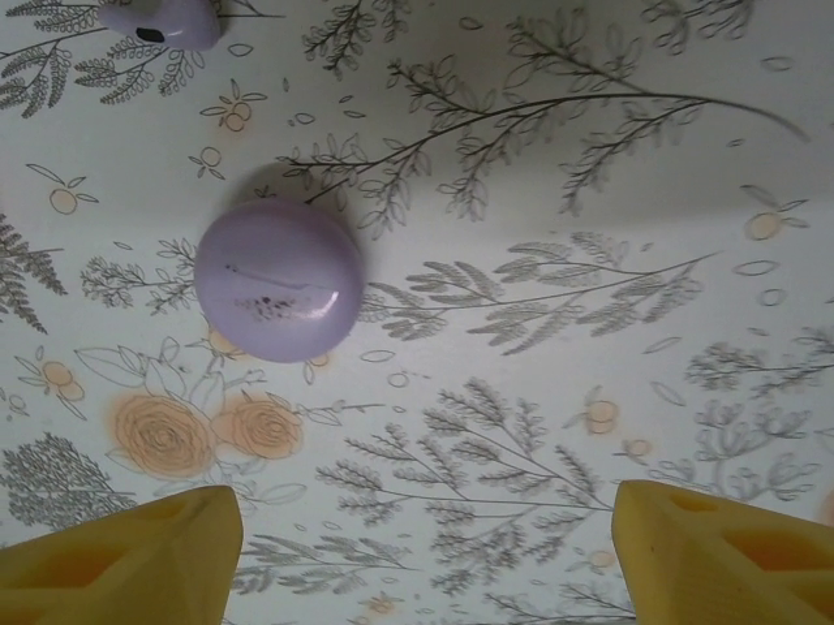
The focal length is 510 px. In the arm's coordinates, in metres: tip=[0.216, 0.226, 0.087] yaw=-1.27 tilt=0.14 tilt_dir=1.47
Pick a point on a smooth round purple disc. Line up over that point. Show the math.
Smooth round purple disc: at (279, 281)
Where the gripper would land: (452, 333)
Gap right in the picture ≈ -0.045 m
Gap up in the picture ≈ 0.024 m
Picture right, in the arm's axes = (cos(yaw), sin(yaw)) = (cos(-1.27), sin(-1.27)) = (0.296, -0.955)
Picture up, in the arm's axes = (-sin(yaw), cos(yaw)) = (0.955, 0.296)
Move = gap right · picture right + gap up · picture up = -0.045 · (0.296, -0.955) + 0.024 · (0.955, 0.296) = (0.010, 0.050) m
Target = tip + move = (0.216, 0.226) + (0.010, 0.050) = (0.226, 0.276) m
Length of the move = √(0.010² + 0.050²) = 0.051 m
Lined up already (within 0.02 m)? 0.051 ≥ 0.02, so no
